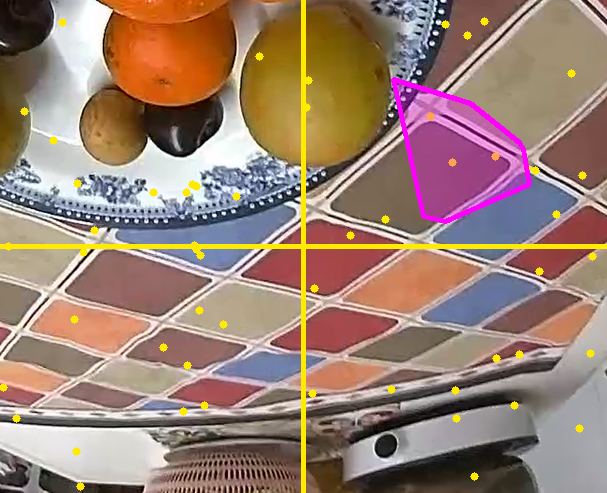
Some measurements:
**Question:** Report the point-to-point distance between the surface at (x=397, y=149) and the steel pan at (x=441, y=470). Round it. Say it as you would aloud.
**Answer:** Forty-nine centimetres

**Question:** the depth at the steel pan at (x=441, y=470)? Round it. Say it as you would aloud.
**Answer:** Sixty-two centimetres

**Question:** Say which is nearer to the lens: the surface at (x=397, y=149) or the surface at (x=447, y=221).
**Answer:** The surface at (x=397, y=149)

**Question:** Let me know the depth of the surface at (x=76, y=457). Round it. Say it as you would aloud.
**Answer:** Eighty centimetres

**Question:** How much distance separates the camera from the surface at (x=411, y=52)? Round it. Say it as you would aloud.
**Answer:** Nineteen centimetres

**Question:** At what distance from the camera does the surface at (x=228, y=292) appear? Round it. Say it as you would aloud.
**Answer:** Thirty-four centimetres

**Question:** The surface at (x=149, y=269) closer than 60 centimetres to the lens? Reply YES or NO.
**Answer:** YES

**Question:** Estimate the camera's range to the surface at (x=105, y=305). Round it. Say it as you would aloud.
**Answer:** Thirty-four centimetres

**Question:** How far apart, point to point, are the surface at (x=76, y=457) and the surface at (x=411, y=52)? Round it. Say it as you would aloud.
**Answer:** Eighty-two centimetres

